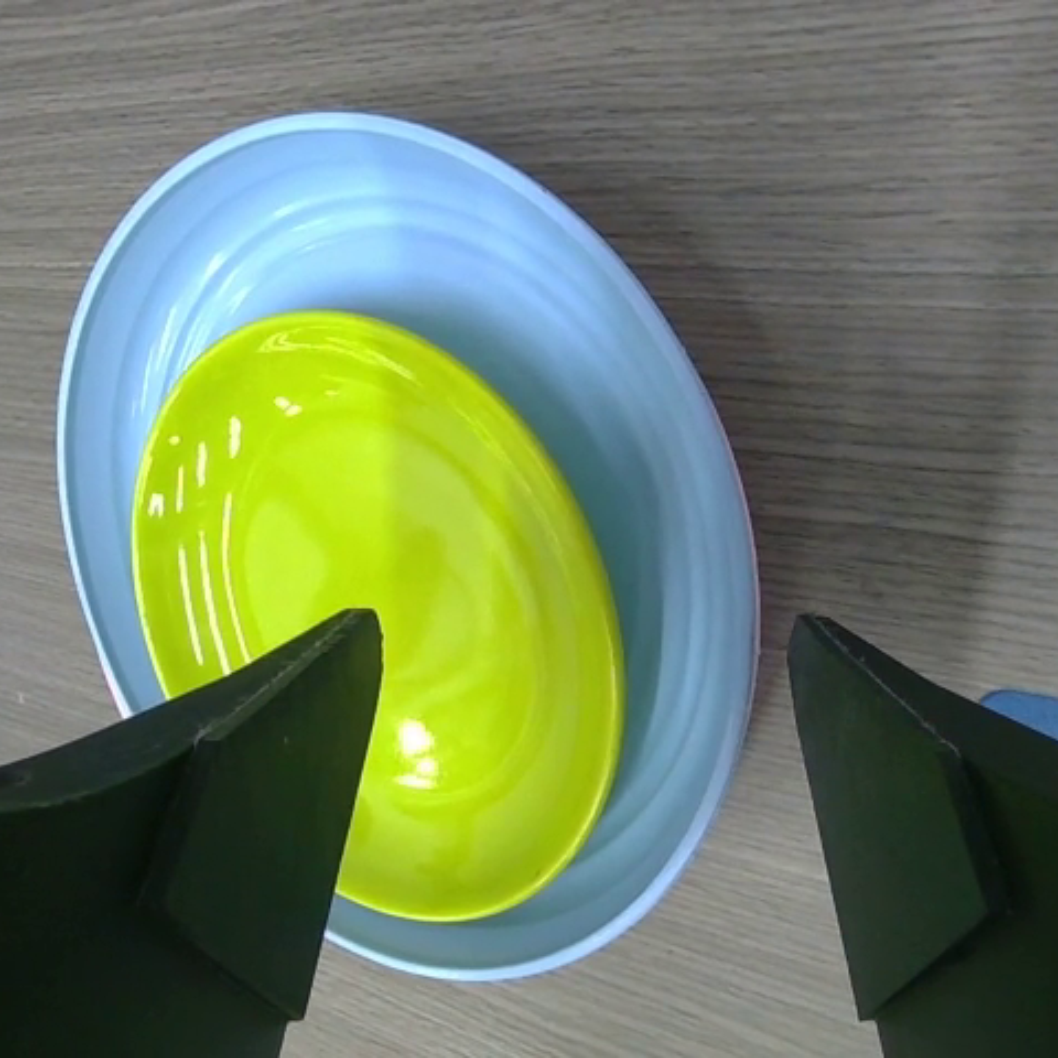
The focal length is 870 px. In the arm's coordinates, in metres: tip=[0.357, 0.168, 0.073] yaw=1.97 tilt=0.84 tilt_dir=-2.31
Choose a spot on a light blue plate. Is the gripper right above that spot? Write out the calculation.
Light blue plate: at (662, 441)
Spot straight below the gripper: (653, 595)
Offset right in the image ≈ 0.003 m
Offset up in the image ≈ 0.032 m
Image right, in the arm's axes = (cos(yaw), sin(yaw)) = (cos(1.97), sin(1.97)) = (-0.389, 0.921)
Image up, in the arm's axes = (-sin(yaw), cos(yaw)) = (-0.921, -0.389)
Move = offset right × image right + offset up × image up = 0.003 × (-0.389, 0.921) + 0.032 × (-0.921, -0.389) = (-0.031, -0.010) m
Goal = tip + move = (0.357, 0.168) + (-0.031, -0.010) = (0.326, 0.158) m
Distance to move = √((-0.031)² + (-0.010)²) = 0.033 m
Lined up (within 0.02 m)? 0.033 ≥ 0.02, so no
